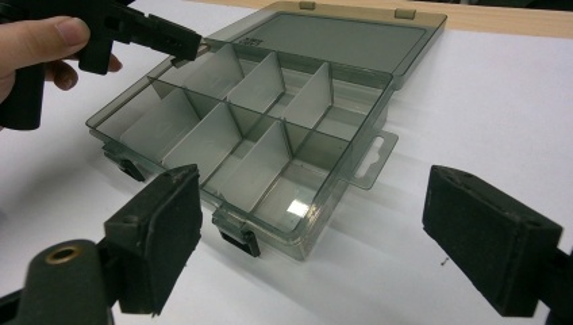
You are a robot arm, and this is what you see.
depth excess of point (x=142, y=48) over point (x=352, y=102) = 0.15 meters
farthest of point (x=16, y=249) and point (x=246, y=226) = point (x=16, y=249)
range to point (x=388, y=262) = 0.16 meters
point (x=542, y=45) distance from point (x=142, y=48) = 0.43 meters
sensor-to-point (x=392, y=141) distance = 0.17 meters
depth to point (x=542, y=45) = 0.24 meters
